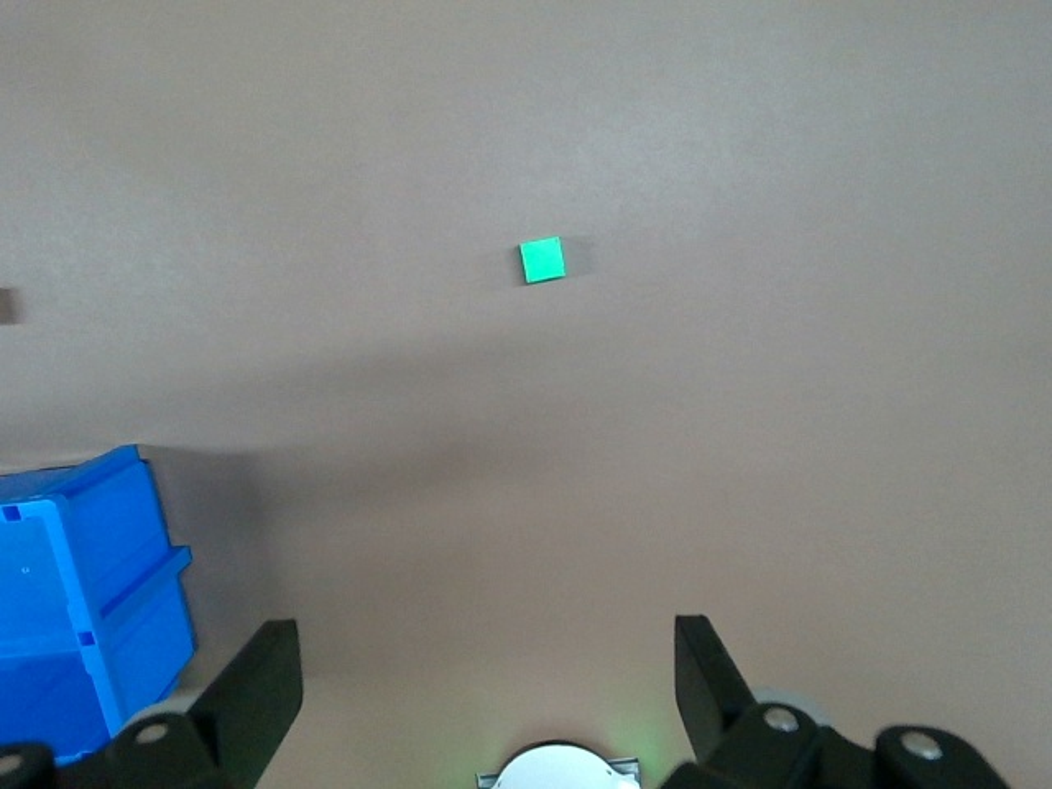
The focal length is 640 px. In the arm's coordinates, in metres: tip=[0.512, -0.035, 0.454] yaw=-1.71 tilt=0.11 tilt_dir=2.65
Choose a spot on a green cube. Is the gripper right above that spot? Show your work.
Green cube: pixel (543, 255)
Where the gripper would land: (532, 353)
Offset right in the image ≈ 0.011 m
Offset up in the image ≈ 0.091 m
Image right, in the arm's axes = (cos(yaw), sin(yaw)) = (cos(-1.71), sin(-1.71)) = (-0.139, -0.990)
Image up, in the arm's axes = (-sin(yaw), cos(yaw)) = (0.990, -0.139)
Move = offset right · image right + offset up · image up = 0.011 · (-0.139, -0.990) + 0.091 · (0.990, -0.139) = (0.089, -0.024) m
Goal = tip + move = (0.512, -0.035) + (0.089, -0.024) = (0.601, -0.059) m
Distance to move = √(0.089² + (-0.024)²) = 0.092 m
Lined up (within 0.02 m)? 0.092 ≥ 0.02, so no
